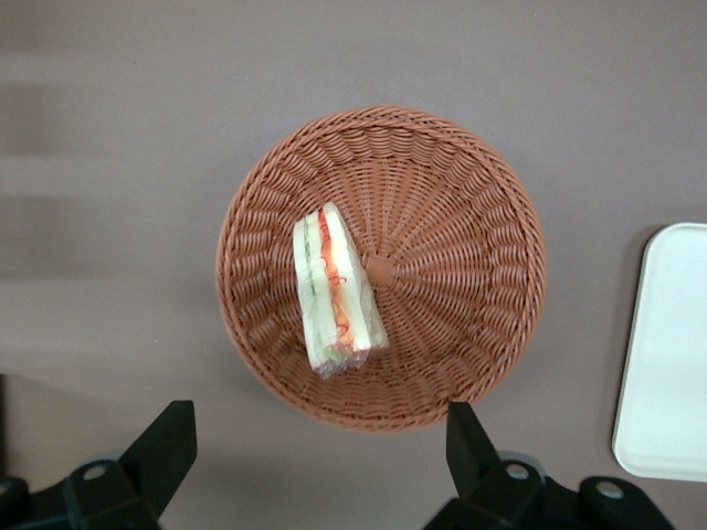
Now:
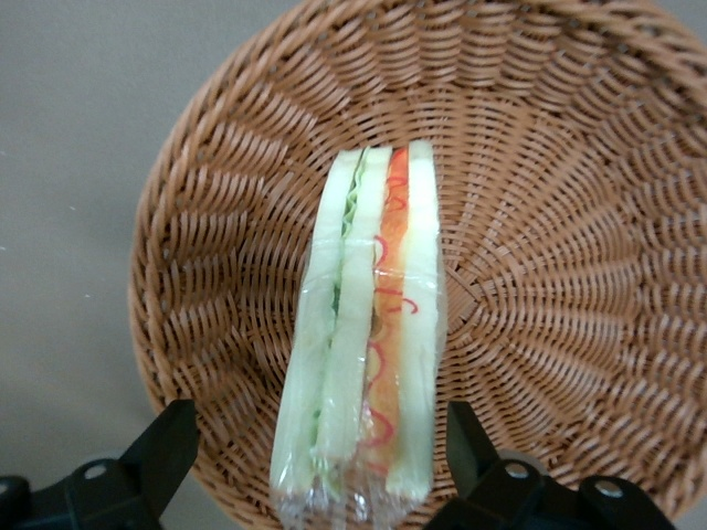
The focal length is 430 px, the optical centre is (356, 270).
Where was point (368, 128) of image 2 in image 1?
[304, 204]
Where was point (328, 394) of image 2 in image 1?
[320, 325]
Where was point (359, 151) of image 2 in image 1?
[303, 220]
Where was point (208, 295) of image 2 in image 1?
[263, 318]
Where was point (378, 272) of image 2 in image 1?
[326, 271]
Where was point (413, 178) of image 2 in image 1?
[329, 222]
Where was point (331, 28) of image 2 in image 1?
[265, 176]
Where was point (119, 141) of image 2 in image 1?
[190, 263]
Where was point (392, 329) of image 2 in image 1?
[337, 291]
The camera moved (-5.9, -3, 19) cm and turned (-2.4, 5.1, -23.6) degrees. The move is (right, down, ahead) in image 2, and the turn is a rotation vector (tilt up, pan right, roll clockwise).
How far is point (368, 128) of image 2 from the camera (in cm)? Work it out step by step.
In image 1: (304, 204)
Lens distortion: small
Corrected for the turn = (304, 204) rotated by (2.4, -5.1, 23.6) degrees = (300, 162)
Disparity in x = 300 - 368 = -68 px
Pixels from centre = 300 - 356 = -56 px
Depth = (focal length * move right - pixels from centre * move ahead) / disparity = (430 * (-5.9) - (-56) * 19) / (-68) = (-2537 - (-1064)) / (-68) = -1473 / (-68) = 21.7 cm
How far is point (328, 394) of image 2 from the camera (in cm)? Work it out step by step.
In image 1: (320, 325)
Lens distortion: small
Corrected for the turn = (320, 325) rotated by (2.4, -5.1, 23.6) degrees = (267, 281)
Disparity in y = 281 - 394 = -113 px
Pixels from centre = 281 - 270 = 11 px
Depth = (focal length * move down - pixels from centre * move ahead) / disparity = (430 * (-3) - 11 * 19) / (-113) = (-1290 - 209) / (-113) = -1499 / (-113) = 13.3 cm
